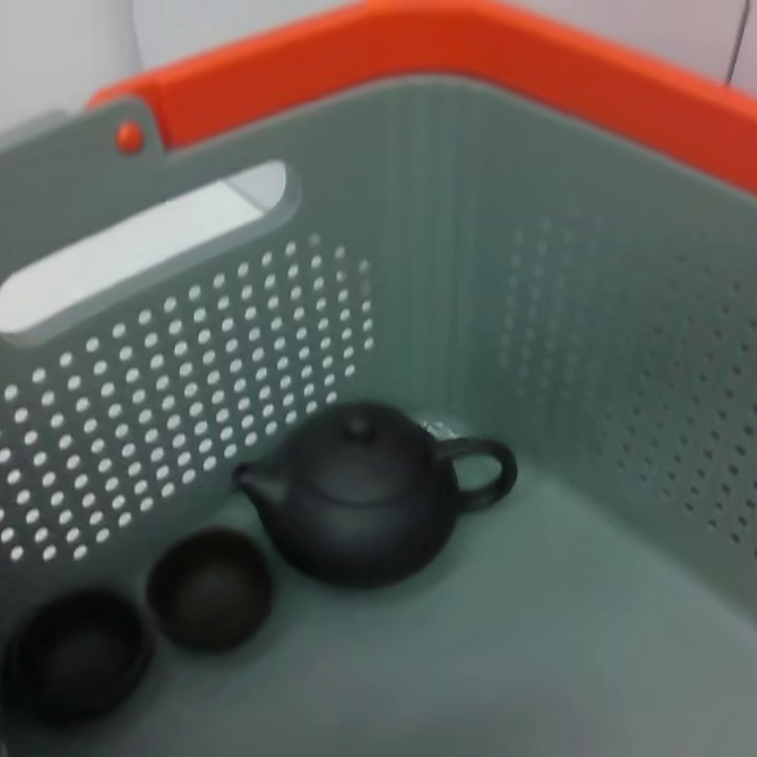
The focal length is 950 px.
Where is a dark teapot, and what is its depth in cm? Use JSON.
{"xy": [358, 500], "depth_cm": 37.3}
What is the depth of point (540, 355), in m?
0.398
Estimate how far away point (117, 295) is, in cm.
32.8
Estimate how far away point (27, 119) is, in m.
0.656
